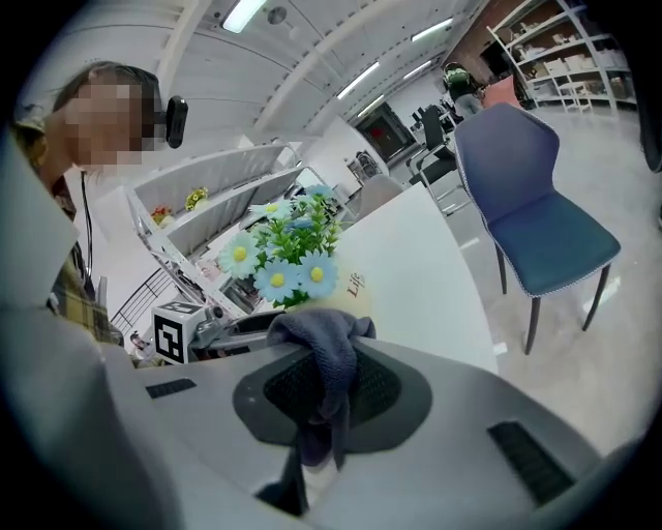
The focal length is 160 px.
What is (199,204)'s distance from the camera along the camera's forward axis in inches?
32.39

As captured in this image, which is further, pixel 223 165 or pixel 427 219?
pixel 223 165

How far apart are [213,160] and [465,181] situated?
1.730 meters

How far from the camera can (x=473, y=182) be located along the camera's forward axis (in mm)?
417

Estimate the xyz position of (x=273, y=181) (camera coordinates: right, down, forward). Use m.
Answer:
(-0.661, -0.851, 1.507)

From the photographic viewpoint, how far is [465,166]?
0.415 m

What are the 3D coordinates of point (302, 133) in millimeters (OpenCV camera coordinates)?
(-945, -3692, 3721)

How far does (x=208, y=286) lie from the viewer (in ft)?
2.280

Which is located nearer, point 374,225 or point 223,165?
point 374,225

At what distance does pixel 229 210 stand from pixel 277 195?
1.049m

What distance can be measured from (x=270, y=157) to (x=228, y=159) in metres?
0.837

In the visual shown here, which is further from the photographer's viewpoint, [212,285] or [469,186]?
[212,285]

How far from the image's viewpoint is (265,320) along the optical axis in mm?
236

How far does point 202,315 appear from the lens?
170 millimetres

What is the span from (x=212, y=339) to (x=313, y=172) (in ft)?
7.672

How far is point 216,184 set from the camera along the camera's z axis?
135.9cm

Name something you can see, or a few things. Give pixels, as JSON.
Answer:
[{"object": "dark cloth", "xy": [325, 348]}]

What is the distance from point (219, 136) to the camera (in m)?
1.616
